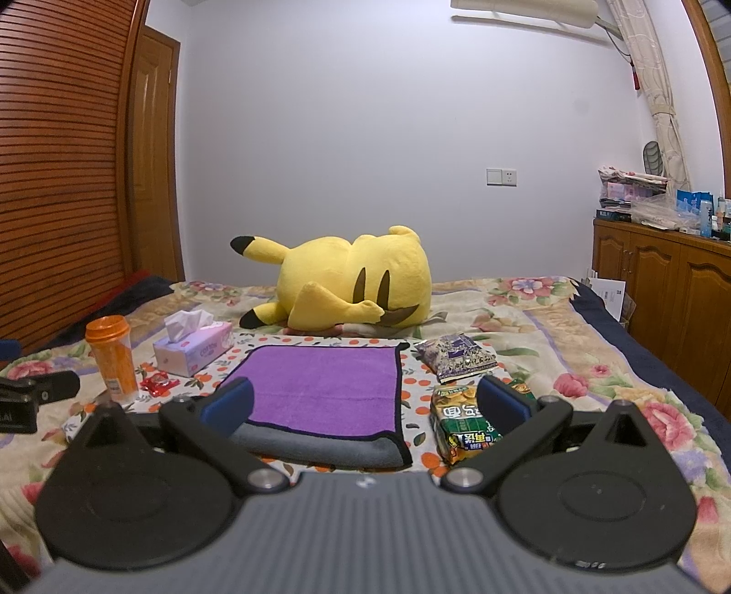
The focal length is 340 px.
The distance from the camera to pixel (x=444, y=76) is 1.51 metres.
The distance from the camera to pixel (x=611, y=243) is 1.41 metres.
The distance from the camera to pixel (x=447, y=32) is 1.42 metres.
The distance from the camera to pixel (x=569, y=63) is 1.35 metres.
